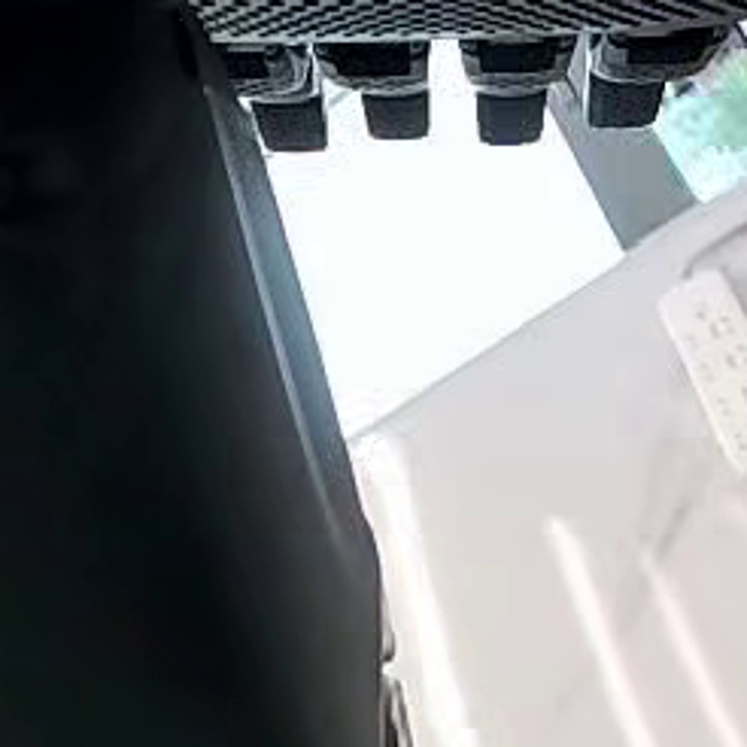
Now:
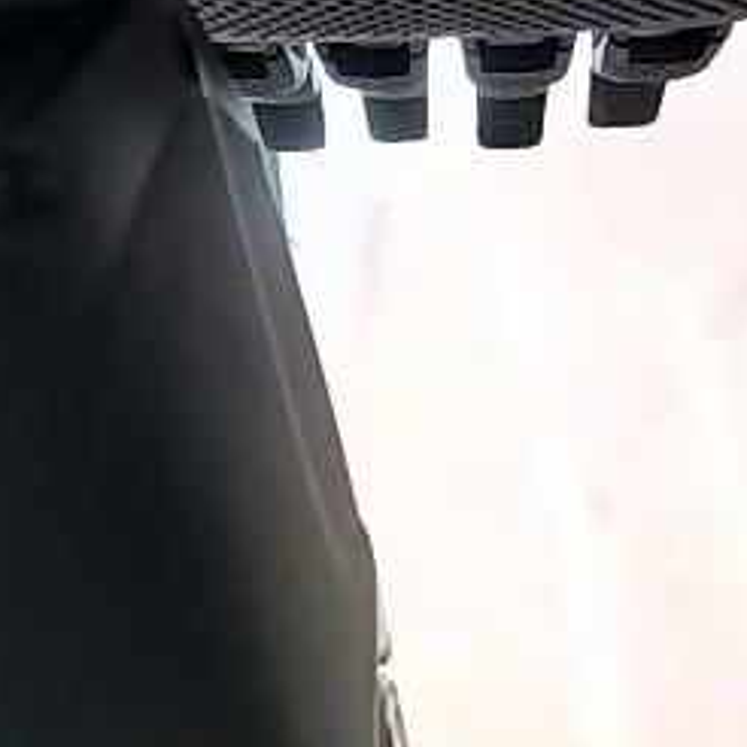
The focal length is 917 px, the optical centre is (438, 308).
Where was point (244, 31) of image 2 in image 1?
on the gripper
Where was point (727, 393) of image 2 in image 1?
[613, 713]
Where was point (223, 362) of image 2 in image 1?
on the gripper
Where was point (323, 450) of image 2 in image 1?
on the gripper
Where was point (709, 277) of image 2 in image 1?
[590, 595]
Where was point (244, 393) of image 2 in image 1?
on the gripper
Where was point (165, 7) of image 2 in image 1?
on the gripper
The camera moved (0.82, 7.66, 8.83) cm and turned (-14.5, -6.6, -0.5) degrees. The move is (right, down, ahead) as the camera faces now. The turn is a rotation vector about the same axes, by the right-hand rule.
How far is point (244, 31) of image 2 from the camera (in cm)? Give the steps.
In image 1: it moves with the camera, so can't triangulate
Depth ≈ 8.8 cm
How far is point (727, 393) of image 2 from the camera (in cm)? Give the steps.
In image 1: (613, 713)
Lens distortion: small
Corrected for the turn = (613, 713) rotated by (14.5, 6.6, 0.5) degrees = (706, 467)
Shift in y = 467 − 393 = 74 px
Pixels from centre = 467 − 308 = 159 px
Depth = (focal length × move down − pixels from centre × move ahead) / shift = (917 × 7.66 − 159 × 8.83) / 74 = (7024.22 − 1403.97) / 74 = 5620.25 / 74 = 75.9 cm
